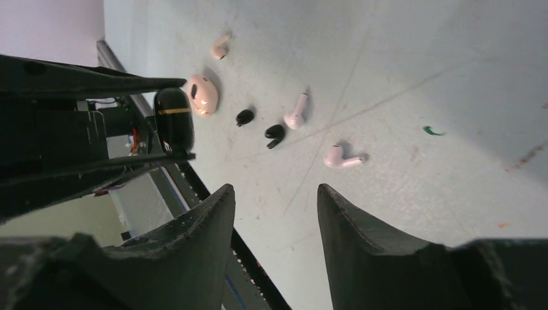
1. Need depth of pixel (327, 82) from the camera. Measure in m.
It's roughly 0.219 m from the lens.
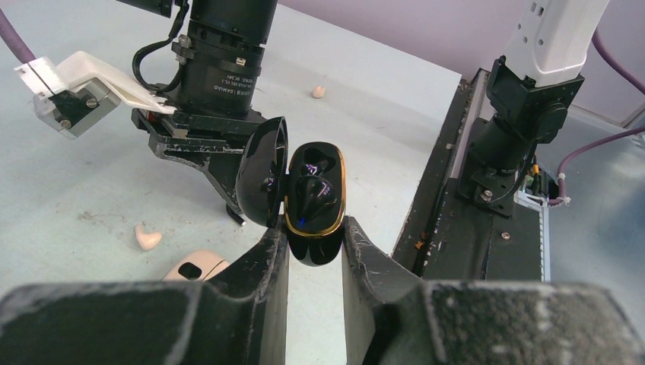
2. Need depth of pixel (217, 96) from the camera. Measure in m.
It's roughly 0.239 m from the lens.
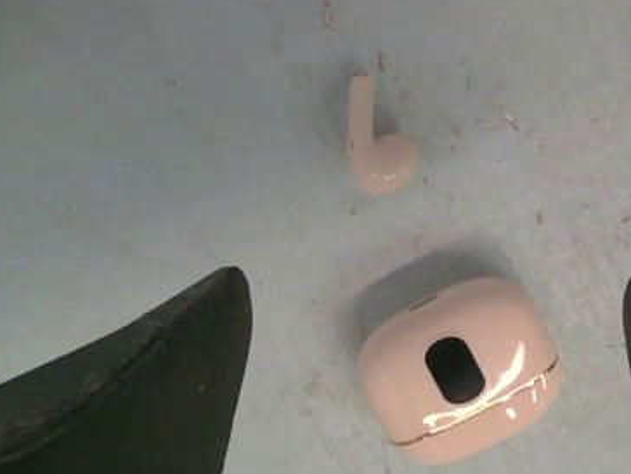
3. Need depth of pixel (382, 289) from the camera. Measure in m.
It's roughly 0.216 m from the lens.
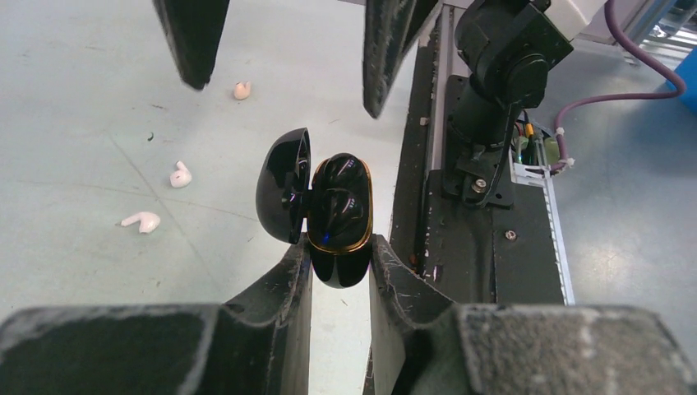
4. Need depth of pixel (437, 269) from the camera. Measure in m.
It's roughly 0.297 m from the lens.
